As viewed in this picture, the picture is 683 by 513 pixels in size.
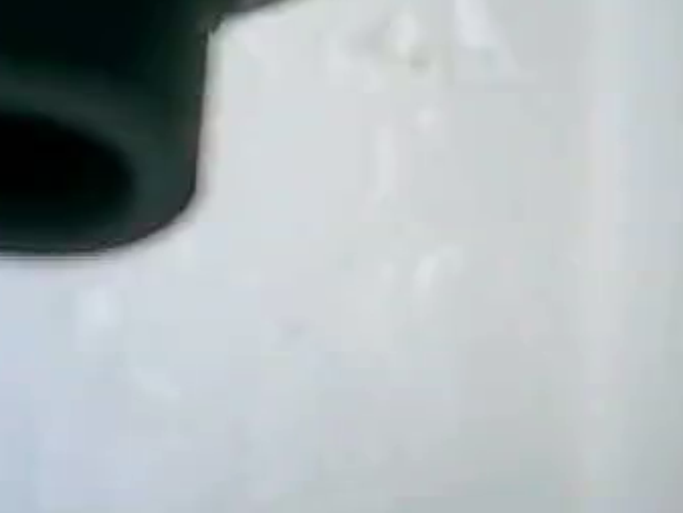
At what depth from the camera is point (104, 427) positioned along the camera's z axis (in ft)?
0.79

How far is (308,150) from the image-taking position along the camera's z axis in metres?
0.22

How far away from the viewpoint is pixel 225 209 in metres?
0.23

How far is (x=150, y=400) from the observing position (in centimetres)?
23.9

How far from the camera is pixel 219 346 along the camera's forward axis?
0.23 meters

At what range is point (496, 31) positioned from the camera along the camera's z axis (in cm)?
20.8

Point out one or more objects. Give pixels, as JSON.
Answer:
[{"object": "black sleeve", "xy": [13, 106]}]

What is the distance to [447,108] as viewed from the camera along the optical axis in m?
0.21
